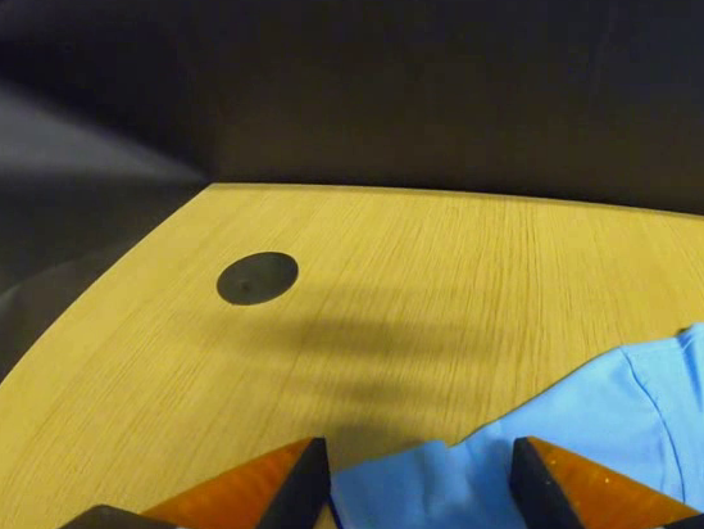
Looking at this photo, is the surface at <537, 374> farther from the camera than the surface at <426, 188>? Answer: no
Looking at this photo, is the surface at <205, 528> farther from the camera than the surface at <641, 48>? Answer: no
Looking at this photo, is the surface at <557, 73> farther from the camera than the surface at <448, 229>? Answer: no
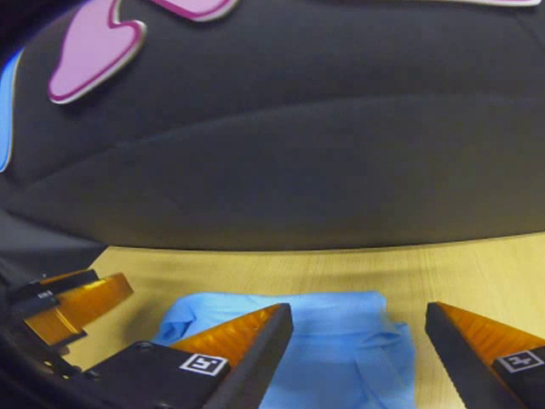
Looking at this photo, is the surface at <224, 347> farther from the camera than the surface at <376, 395>? Answer: no
Looking at this photo, is the surface at <209, 98> farther from the camera than the surface at <146, 227>? Answer: no
Looking at this photo, is the surface at <399, 338> farther from the camera than the surface at <283, 218>? Answer: no
